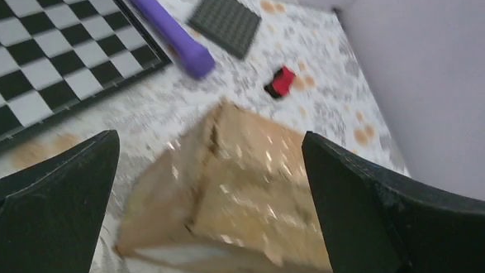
fingertips to the box near <221, 208> (metres):
0.08
